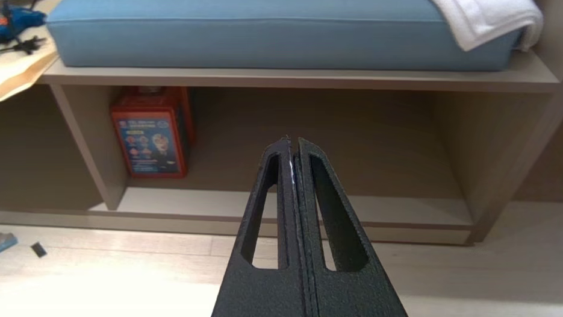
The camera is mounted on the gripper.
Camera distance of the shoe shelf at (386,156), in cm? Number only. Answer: 97.7
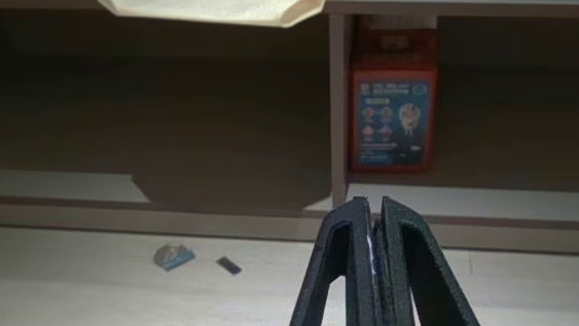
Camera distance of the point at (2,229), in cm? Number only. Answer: 119.9
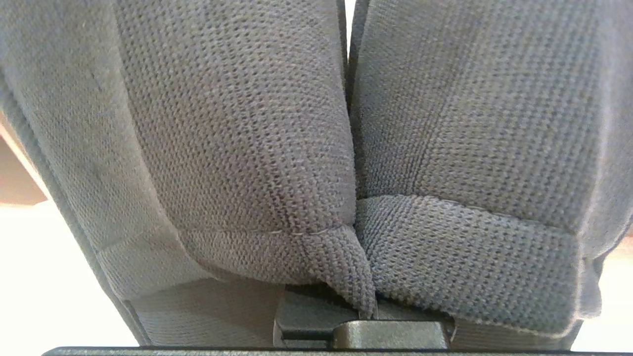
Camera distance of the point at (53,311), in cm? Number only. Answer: 69.9
